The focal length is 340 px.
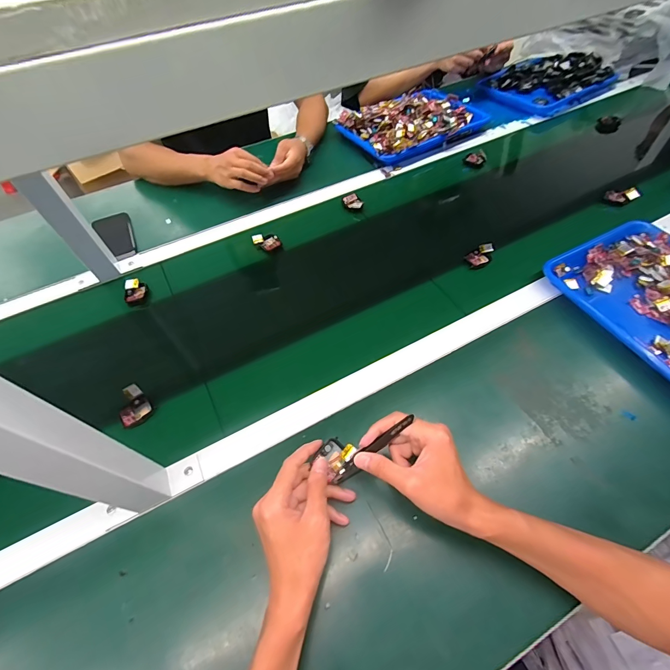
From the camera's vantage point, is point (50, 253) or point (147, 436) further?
point (50, 253)

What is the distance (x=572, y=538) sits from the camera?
0.326 m

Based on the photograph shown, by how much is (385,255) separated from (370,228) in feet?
0.423

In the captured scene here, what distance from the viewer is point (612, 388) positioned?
468 millimetres

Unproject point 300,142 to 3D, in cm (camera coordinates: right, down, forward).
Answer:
(-7.7, -43.0, 76.7)

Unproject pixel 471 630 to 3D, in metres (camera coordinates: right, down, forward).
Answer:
(0.134, 0.291, 0.339)

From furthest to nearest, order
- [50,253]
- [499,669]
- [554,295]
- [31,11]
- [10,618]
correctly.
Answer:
[50,253], [554,295], [10,618], [499,669], [31,11]

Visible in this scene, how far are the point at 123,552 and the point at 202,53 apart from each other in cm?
48.5

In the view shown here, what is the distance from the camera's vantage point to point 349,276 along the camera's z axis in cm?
143.9

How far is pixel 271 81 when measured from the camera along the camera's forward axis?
251mm

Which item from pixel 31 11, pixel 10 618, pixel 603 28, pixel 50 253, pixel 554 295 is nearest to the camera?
pixel 31 11

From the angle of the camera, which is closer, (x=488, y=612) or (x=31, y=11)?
(x=31, y=11)

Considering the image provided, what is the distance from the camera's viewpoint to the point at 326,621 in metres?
0.337

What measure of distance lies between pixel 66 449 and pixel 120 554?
196 mm

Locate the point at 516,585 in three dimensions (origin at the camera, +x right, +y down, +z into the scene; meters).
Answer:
(0.184, 0.254, 0.349)

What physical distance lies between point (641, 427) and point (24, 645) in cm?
74.3

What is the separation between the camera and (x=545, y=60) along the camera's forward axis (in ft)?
3.284

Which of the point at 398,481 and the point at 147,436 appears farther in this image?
the point at 147,436

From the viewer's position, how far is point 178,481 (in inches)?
16.77

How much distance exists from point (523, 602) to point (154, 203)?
3.201 ft

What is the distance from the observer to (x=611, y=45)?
929 mm

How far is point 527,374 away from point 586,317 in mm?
155

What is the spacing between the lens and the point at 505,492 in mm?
398
